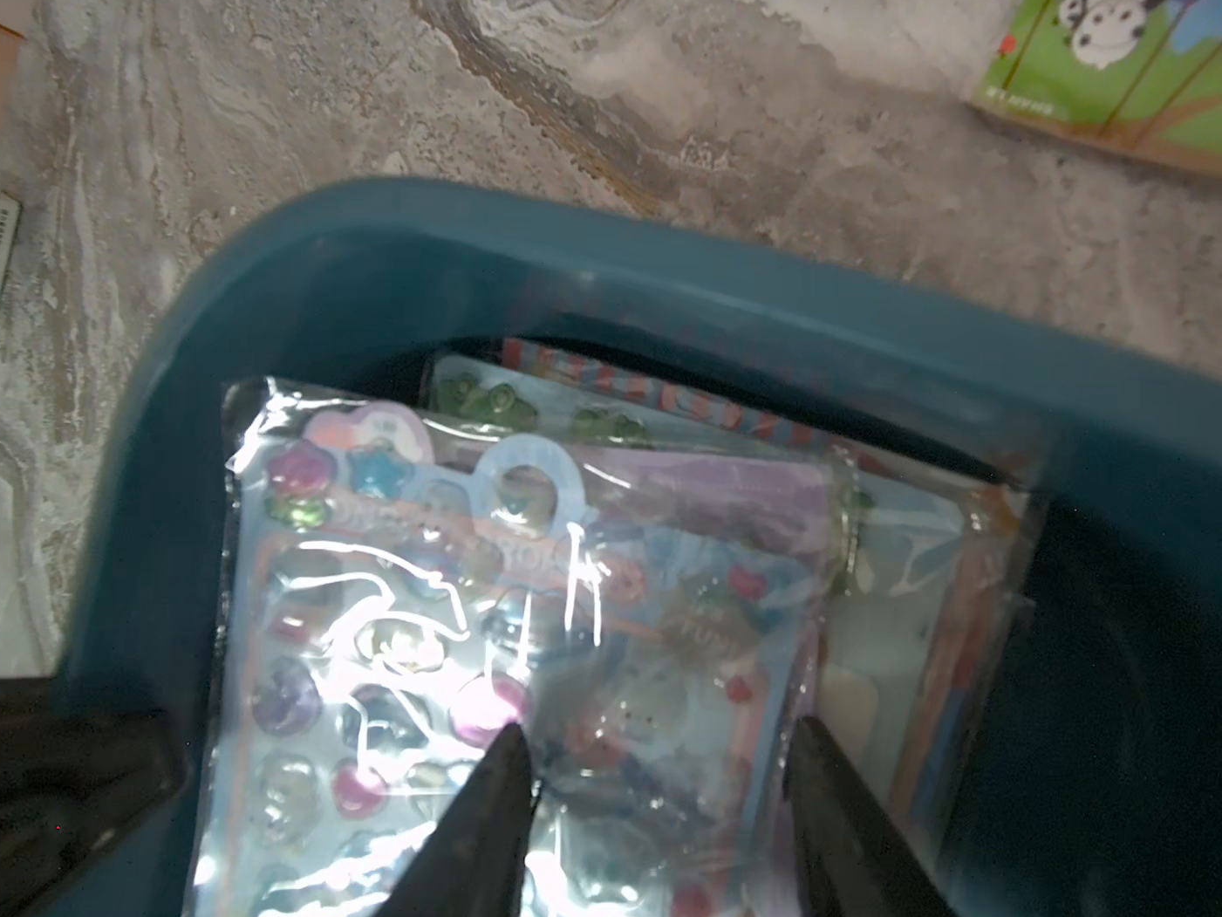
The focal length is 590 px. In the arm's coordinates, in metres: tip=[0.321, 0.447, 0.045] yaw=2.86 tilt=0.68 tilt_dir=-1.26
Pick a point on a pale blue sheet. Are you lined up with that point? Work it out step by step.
Pale blue sheet: at (422, 632)
Going straight down, the gripper lands at: (729, 697)
Gap right in the picture ≈ -0.034 m
Gap up in the picture ≈ 0.019 m
Picture right, in the arm's axes = (cos(yaw), sin(yaw)) = (cos(2.86), sin(2.86)) = (-0.961, 0.278)
Picture up, in the arm's axes = (-sin(yaw), cos(yaw)) = (-0.278, -0.961)
Move = gap right × picture right + gap up × picture up = -0.034 × (-0.961, 0.278) + 0.019 × (-0.278, -0.961) = (0.027, -0.028) m
Target = tip + move = (0.321, 0.447) + (0.027, -0.028) = (0.348, 0.419) m
Length of the move = √(0.027² + (-0.028)²) = 0.039 m
Lined up (within 0.02 m)? 0.039 ≥ 0.02, so no
